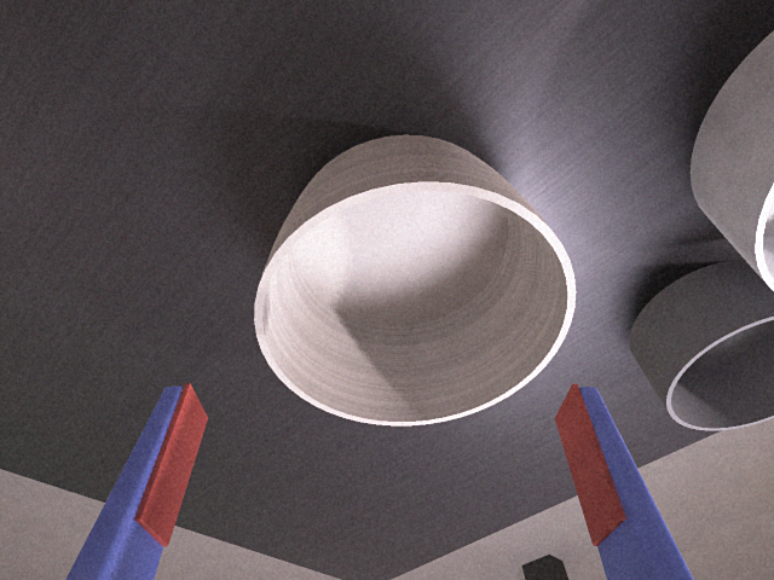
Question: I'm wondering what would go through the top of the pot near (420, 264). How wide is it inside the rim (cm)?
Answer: 10.3cm

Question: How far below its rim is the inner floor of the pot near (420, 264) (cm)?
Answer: 5.3cm

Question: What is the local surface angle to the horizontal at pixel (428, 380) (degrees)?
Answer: 85 degrees

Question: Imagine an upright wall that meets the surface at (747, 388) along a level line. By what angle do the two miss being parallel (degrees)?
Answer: 2 degrees

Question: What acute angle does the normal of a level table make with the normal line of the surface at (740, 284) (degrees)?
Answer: 88 degrees

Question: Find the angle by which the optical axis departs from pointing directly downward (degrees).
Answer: 38 degrees

